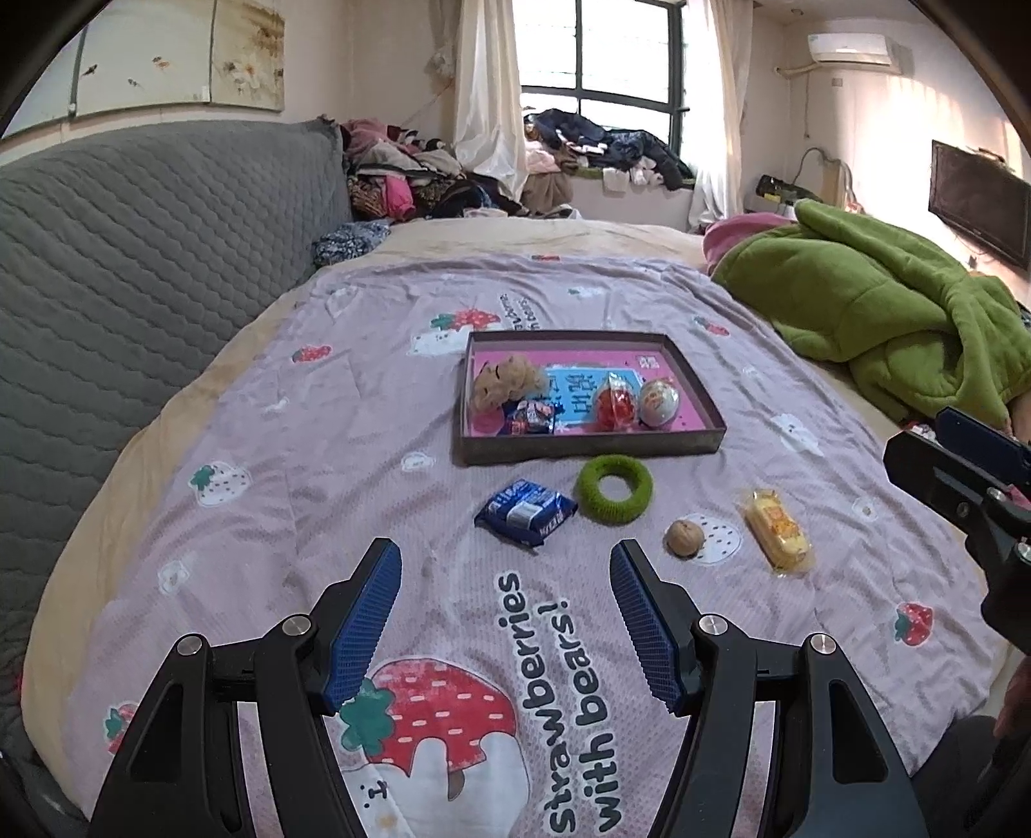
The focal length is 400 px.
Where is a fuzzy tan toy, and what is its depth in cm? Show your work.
Location: (503, 385)
Edges: (472, 394), (542, 369)
Apparent size = sqrt((542 - 472)**2 + (394 - 369)**2) = 74 px
Actual size ~ 8.4 cm
Depth = focal length * actual size / apparent size = 400 * 8.4 / 74 = 45.4 cm
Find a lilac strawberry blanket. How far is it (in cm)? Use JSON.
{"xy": [258, 516], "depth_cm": 33.5}
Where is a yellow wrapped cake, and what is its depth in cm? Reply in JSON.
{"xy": [777, 530], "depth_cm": 29.3}
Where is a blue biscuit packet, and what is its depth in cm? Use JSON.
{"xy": [526, 513], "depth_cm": 32.8}
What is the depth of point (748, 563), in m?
0.292
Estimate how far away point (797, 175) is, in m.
2.059
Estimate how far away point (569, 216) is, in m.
2.100
